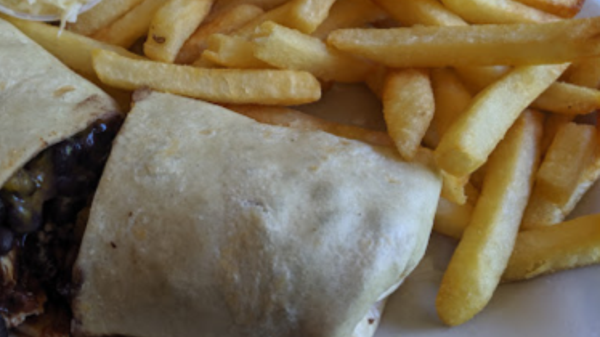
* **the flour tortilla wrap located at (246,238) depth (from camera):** 243 mm
